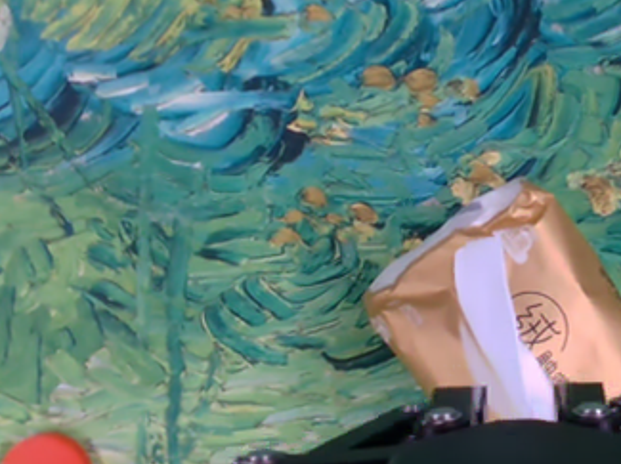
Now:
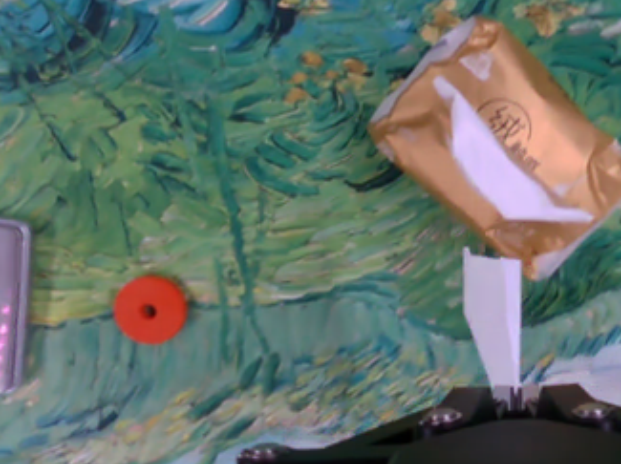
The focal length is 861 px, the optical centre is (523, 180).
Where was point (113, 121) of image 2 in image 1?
[57, 233]
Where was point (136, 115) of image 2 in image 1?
[86, 231]
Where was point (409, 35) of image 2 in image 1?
[437, 186]
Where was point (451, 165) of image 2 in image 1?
[460, 361]
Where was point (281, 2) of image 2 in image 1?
[292, 125]
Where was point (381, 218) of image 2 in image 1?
[358, 408]
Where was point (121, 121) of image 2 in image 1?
[66, 234]
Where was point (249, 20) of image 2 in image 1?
[249, 139]
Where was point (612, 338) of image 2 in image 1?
out of view
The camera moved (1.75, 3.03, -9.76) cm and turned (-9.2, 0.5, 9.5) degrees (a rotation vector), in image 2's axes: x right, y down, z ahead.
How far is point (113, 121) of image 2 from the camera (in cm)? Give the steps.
Match in image 1: (57, 233)
Lens distortion: small
Without the rotation = (57, 233) rotated by (9.2, -0.5, -9.5) degrees = (53, 172)
Shift in x = 53 - 113 = -60 px
Pixels from centre = 53 - 523 = -470 px
Depth = (focal length × move right - pixels from centre × move ahead) / shift = (861 × 1.75 - (-470) × (-9.76)) / (-60) = (1506.75 - 4587.2) / (-60) = -3080.45 / (-60) = 51.3 cm
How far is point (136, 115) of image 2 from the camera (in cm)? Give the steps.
Match in image 1: (86, 231)
Lens distortion: small
Without the rotation = (86, 231) rotated by (9.2, -0.5, -9.5) degrees = (81, 165)
Shift in x = 81 - 136 = -55 px
Pixels from centre = 81 - 523 = -442 px
Depth = (focal length × move right - pixels from centre × move ahead) / shift = (861 × 1.75 - (-442) × (-9.76)) / (-55) = (1506.75 - 4313.92) / (-55) = -2807.17 / (-55) = 51.0 cm
